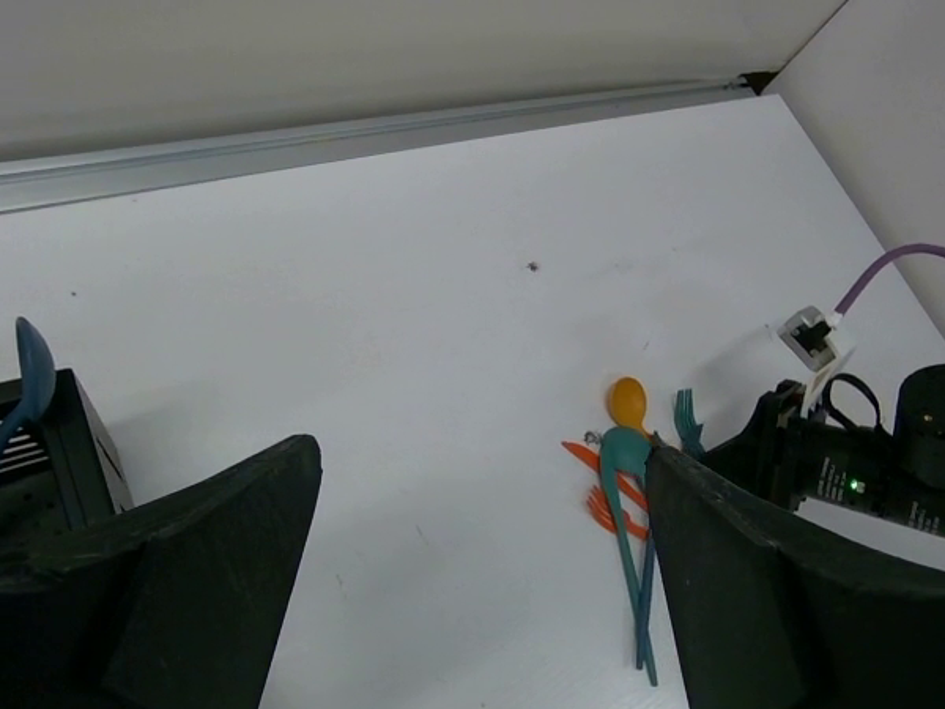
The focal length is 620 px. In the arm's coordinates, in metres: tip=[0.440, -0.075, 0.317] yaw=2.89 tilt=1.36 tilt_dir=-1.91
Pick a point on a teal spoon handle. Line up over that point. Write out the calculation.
Teal spoon handle: at (29, 378)
Where the gripper would land: (326, 597)
Offset right in the image ≈ -0.146 m
Offset up in the image ≈ 0.059 m
Image right, in the arm's axes = (cos(yaw), sin(yaw)) = (cos(2.89), sin(2.89)) = (-0.969, 0.249)
Image up, in the arm's axes = (-sin(yaw), cos(yaw)) = (-0.249, -0.969)
Move = offset right × image right + offset up × image up = -0.146 × (-0.969, 0.249) + 0.059 × (-0.249, -0.969) = (0.127, -0.094) m
Goal = tip + move = (0.440, -0.075) + (0.127, -0.094) = (0.567, -0.169) m
Distance to move = √(0.127² + (-0.094)²) = 0.158 m
Already lined up (within 0.02 m)? 0.158 ≥ 0.02, so no
